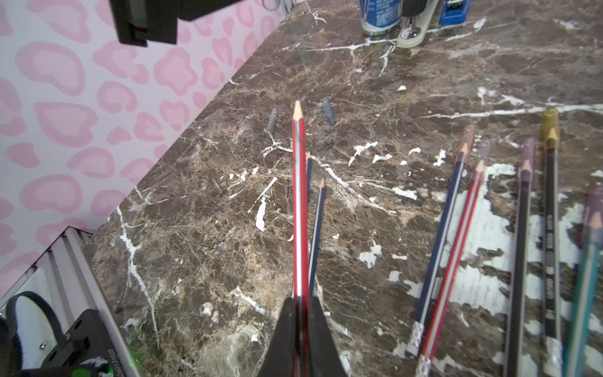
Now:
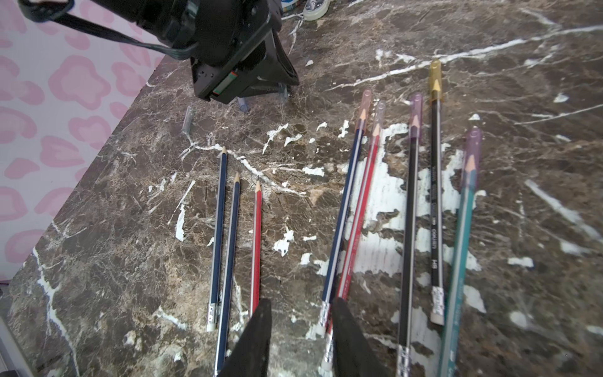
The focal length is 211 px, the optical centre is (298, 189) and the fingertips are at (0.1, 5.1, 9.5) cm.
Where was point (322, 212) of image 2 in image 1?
[414, 235]
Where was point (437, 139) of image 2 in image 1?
[554, 188]
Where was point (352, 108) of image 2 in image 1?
[450, 139]
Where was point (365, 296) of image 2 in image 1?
[462, 328]
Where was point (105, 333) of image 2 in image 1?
[182, 298]
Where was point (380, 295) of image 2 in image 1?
[480, 331]
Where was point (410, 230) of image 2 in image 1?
[521, 275]
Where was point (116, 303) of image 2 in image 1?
[194, 274]
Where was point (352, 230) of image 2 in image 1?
[450, 260]
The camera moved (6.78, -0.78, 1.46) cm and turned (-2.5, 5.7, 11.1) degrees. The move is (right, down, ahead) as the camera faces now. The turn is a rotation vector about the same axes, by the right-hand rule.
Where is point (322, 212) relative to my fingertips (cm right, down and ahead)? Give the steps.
Match in image 1: (414, 235)
Lens distortion: small
With the camera's turn undone = (414, 235) rotated by (2.5, -5.7, -11.1) degrees = (393, 204)
Shift in x = 393 - 322 = 71 px
Pixels from centre = 393 - 298 = 95 px
Depth = (focal length × move right - pixels from centre × move ahead) / shift = (211 × 6.78 - 95 × 1.46) / 71 = (1430.58 - 138.7) / 71 = 1291.88 / 71 = 18.2 cm
Right of the camera = (x - centre x) × depth / focal length = (322 - 298) × 18.2 / 211 = 2.1 cm
Down from the camera = (y - centre y) × depth / focal length = (212 - 189) × 18.2 / 211 = 2.0 cm
Offset = (right, down, depth) - fingertips = (2.1, 2.0, 18.2) - (0.1, 5.1, 9.5) = (2.0, -3.1, 8.7) cm
Would the fingertips close on that exact spot? no
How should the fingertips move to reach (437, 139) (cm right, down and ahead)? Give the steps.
Match in image 1: (554, 188)
Lens distortion: small
With the camera's turn undone = (554, 188) rotated by (2.5, -5.7, -11.1) degrees = (504, 137)
Shift in x = 504 - 437 = 67 px
Pixels from centre = 504 - 298 = 206 px
Depth = (focal length × move right - pixels from centre × move ahead) / shift = (211 × 6.78 - 206 × 1.46) / 67 = (1430.58 - 300.76) / 67 = 1129.82 / 67 = 16.9 cm
Right of the camera ≈ 11.1 cm
Down from the camera ≈ -3.8 cm
Offset = (right, down, depth) - fingertips = (11.1, -3.8, 16.9) - (0.1, 5.1, 9.5) = (11.0, -8.9, 7.4) cm
Would the fingertips close on that exact spot? no
